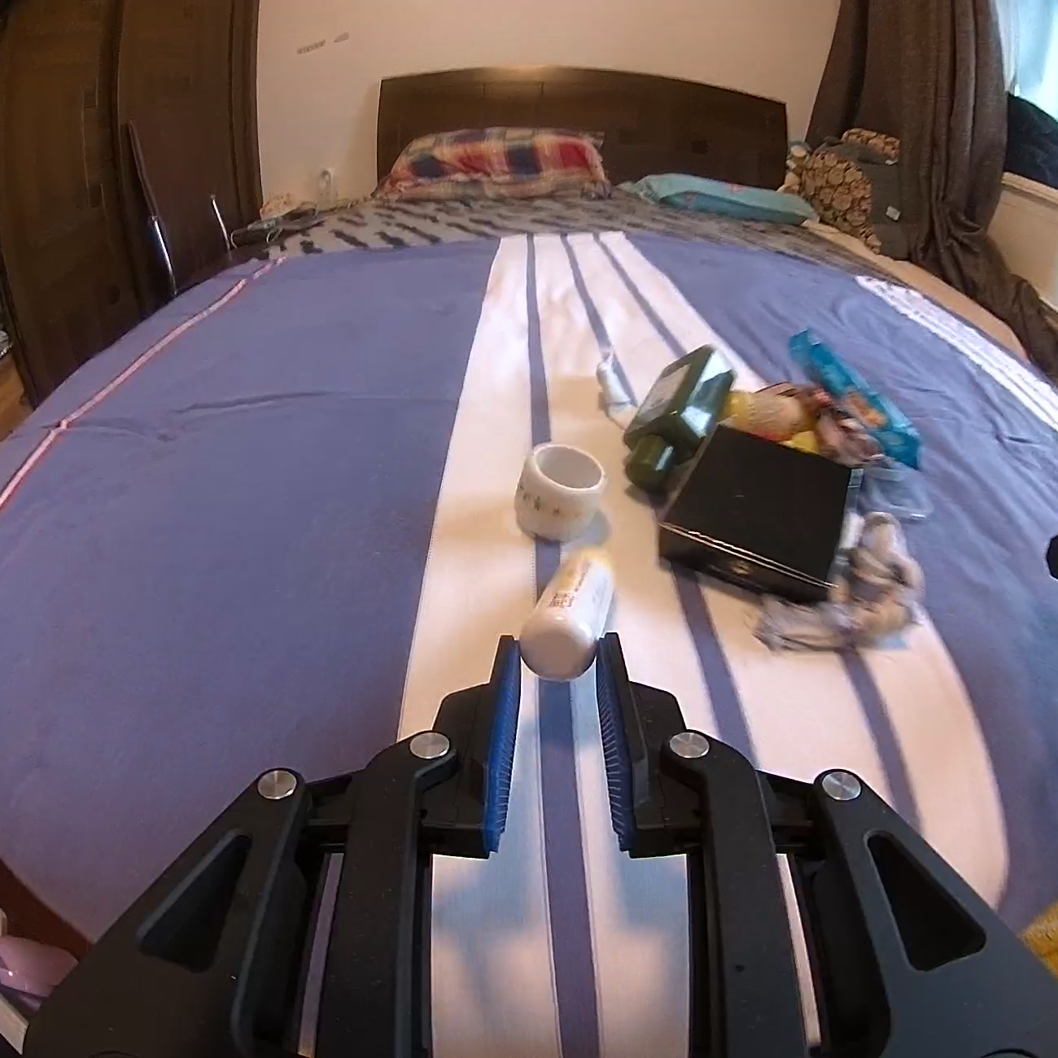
Prompt: the small white cup at 562,491 how wide
(Unit: millimetres)
Response: 33 millimeters.

Prompt: Can you tell me which is farther away, the white tube at 566,613 or the small white cup at 562,491?
Response: The small white cup.

Prompt: Who is nearer to the camera, the dark green bottle at 683,412 or the plaid pillow at 496,163?
Response: The dark green bottle.

Prompt: Distance from camera: which is greater, the black box at 760,513 or the purple bed cover at 194,489?
Response: The purple bed cover.

